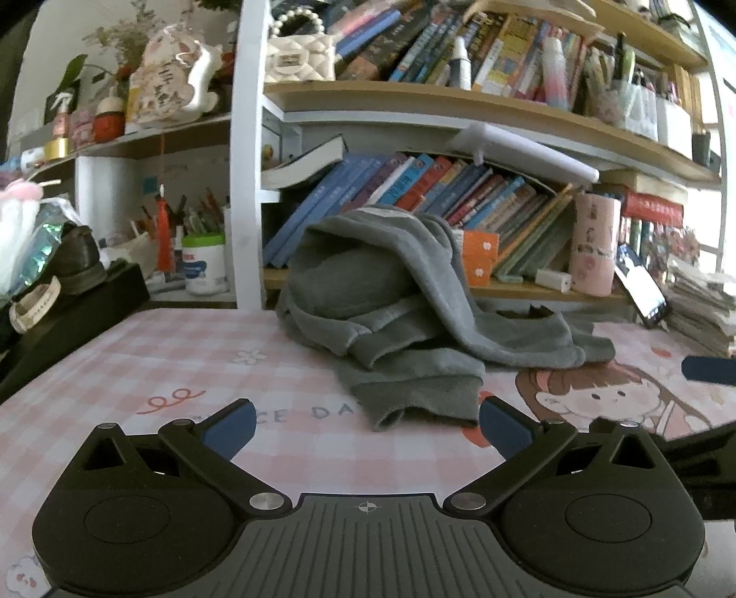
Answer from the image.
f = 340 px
Q: Point (406, 418): more than 0.6 meters from the lens or not?
A: No.
Q: Depth-wise, point (192, 413) or point (624, 153): which comes first?
A: Point (192, 413).
Q: Give me the range from the camera to point (491, 155).
A: 0.446 meters.
Q: Report the depth value at point (586, 236).
A: 0.456 meters.
Q: Find the distance between point (491, 155) and point (586, 236).
A: 0.198 meters.
Q: Point (314, 403) or point (158, 279): which one is farther away from the camera?
A: Point (158, 279).
Q: What is the direct line distance between point (192, 413) and point (624, 153)?
A: 0.776 meters.
